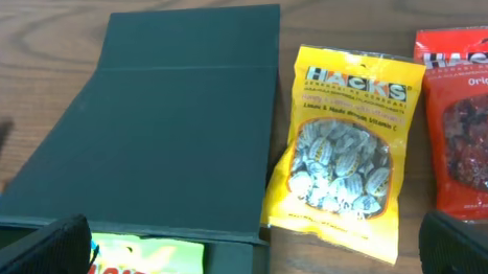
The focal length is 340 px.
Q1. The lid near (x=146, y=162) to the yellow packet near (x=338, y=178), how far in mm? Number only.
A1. 151

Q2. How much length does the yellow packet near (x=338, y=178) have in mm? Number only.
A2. 166

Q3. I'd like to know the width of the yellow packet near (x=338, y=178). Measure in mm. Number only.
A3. 94

